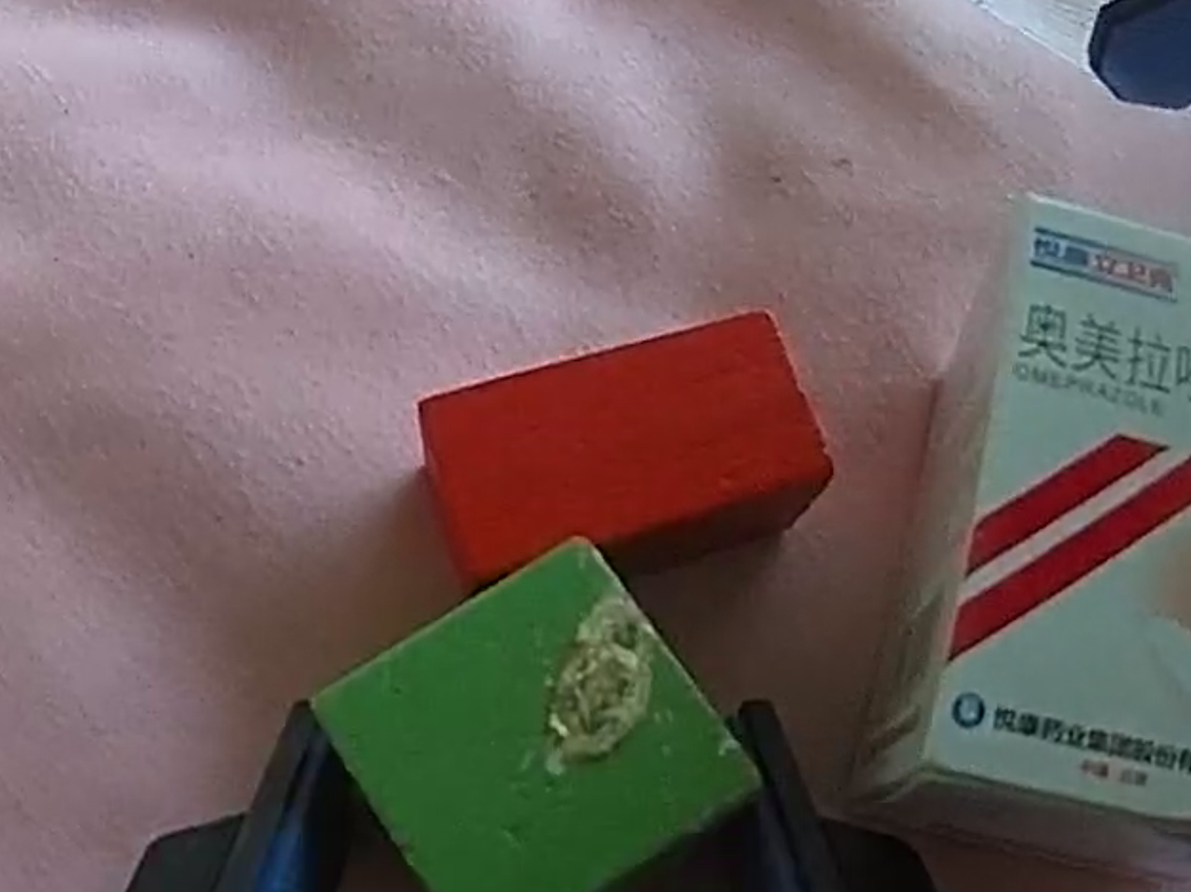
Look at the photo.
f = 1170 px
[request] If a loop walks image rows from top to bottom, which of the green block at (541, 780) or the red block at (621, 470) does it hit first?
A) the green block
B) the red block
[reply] B
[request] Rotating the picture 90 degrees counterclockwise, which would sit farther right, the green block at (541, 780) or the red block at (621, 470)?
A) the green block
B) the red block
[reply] A
